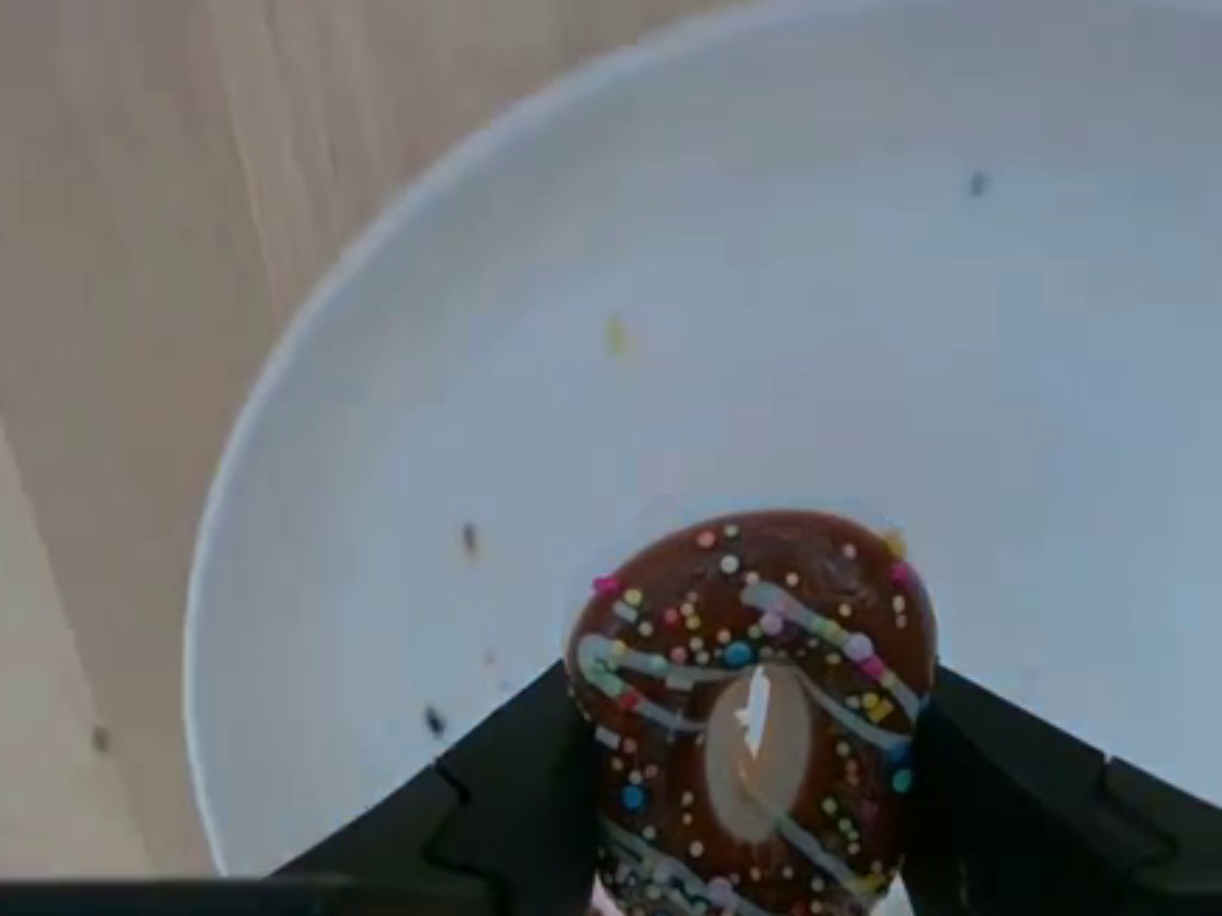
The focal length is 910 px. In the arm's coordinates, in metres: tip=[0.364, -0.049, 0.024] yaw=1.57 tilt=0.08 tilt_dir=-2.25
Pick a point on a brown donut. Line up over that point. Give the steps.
Brown donut: pixel (751, 737)
Going straight down, the gripper lands at: (728, 673)
Offset right in the image: about 0.001 m
Offset up in the image: about 0.006 m (as if seen from straight overhead; perspective puts the point's pixel below the landing spot)
Image right, in the arm's axes = (cos(yaw), sin(yaw)) = (cos(1.57), sin(1.57)) = (0.001, 1.000)
Image up, in the arm's axes = (-sin(yaw), cos(yaw)) = (-1.000, 0.001)
Move = offset right * image right + offset up * image up = 0.001 * (0.001, 1.000) + 0.006 * (-1.000, 0.001) = (-0.006, 0.001) m
Target = tip + move = (0.364, -0.049) + (-0.006, 0.001) = (0.358, -0.048) m
Length of the move = sqrt((-0.006)^2 + 0.001^2) = 0.006 m
Lined up before the move (within 0.02 m)? 0.006 < 0.02, so yes
